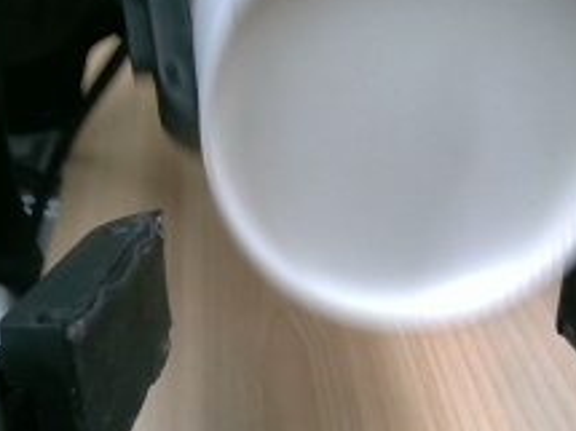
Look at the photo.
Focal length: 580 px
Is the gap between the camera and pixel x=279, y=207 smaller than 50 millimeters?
no
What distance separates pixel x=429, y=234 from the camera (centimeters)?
9.9 centimeters
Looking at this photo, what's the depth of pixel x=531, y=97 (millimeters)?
91 millimeters
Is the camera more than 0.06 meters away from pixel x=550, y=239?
yes
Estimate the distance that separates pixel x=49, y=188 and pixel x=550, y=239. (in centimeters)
36.5 centimeters
